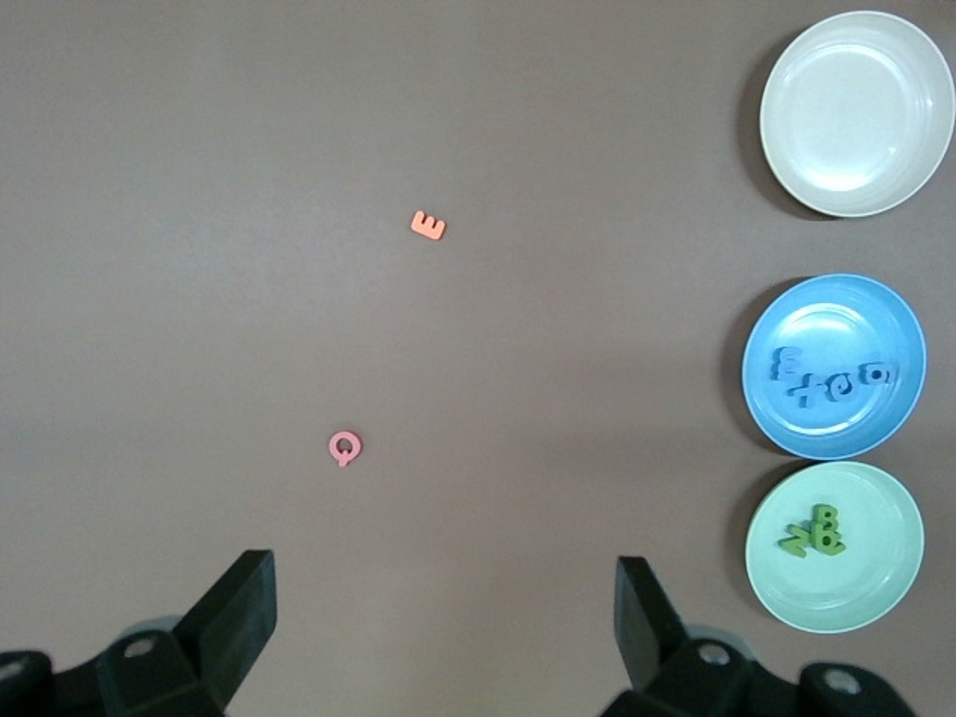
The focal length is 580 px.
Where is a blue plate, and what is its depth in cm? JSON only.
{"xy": [807, 306], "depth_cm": 61.4}
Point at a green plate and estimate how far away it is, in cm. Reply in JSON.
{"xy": [882, 574], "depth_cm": 64.7}
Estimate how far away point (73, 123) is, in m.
0.585
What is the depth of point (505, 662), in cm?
66.1
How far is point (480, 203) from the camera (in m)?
0.602
